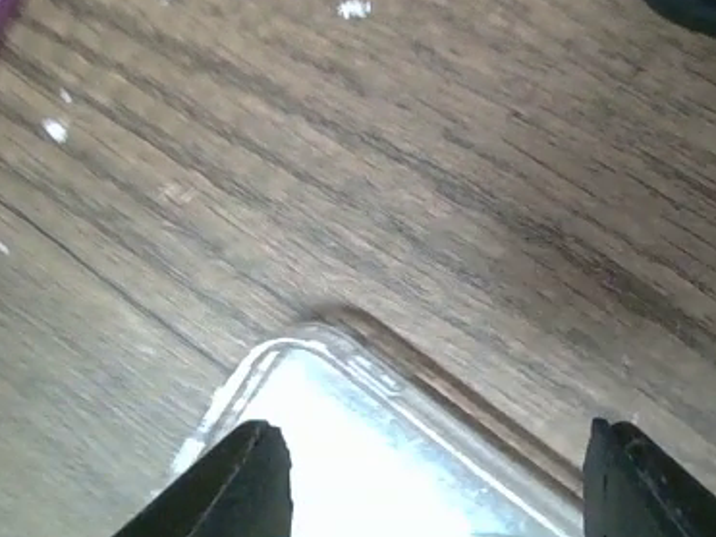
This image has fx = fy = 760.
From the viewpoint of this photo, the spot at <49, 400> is eighteen centimetres away.
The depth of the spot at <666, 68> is thirteen centimetres.
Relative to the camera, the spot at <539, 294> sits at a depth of fourteen centimetres.
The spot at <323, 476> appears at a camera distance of sixteen centimetres.
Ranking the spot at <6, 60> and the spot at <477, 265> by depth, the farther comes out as the spot at <6, 60>.
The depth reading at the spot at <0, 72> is seventeen centimetres.
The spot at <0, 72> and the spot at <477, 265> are twelve centimetres apart.
